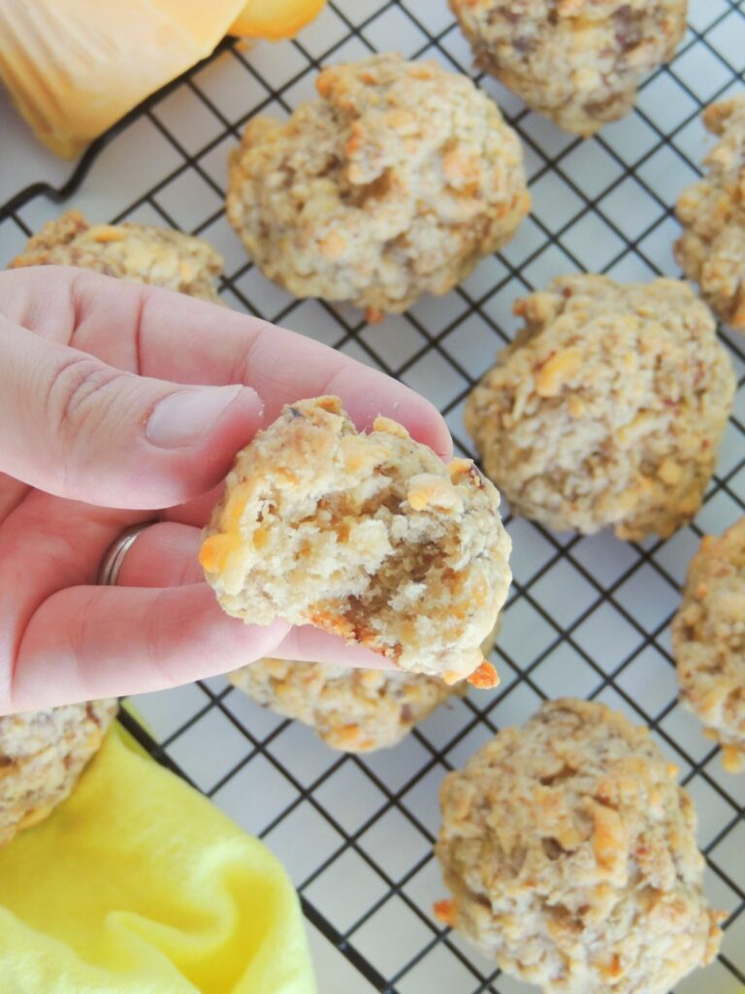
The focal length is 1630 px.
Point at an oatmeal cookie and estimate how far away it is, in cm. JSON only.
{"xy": [361, 540], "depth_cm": 23.6}
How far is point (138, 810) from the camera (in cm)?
33.4
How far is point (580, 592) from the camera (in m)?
0.371
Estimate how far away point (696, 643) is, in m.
0.341
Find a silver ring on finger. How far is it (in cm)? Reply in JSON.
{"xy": [118, 554], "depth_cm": 30.1}
